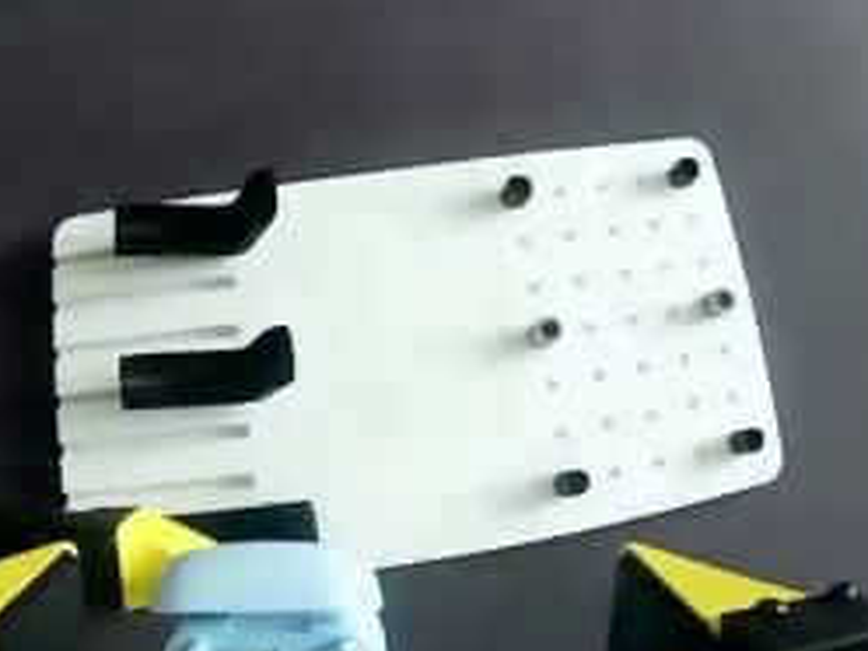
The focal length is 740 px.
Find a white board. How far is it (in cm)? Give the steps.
Location: (425, 428)
Opposite edges: (385, 172), (434, 557)
Size in pixels = √((434 - 385)² + (557 - 172)²) = 388 px
Physical size ≈ 15.8 cm
Distance from the camera = focal length · physical size / size in pixels = 740 · 15.8 / 388 = 30.1 cm
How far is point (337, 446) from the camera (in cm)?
28.1
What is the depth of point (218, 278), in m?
0.30
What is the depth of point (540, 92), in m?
0.33
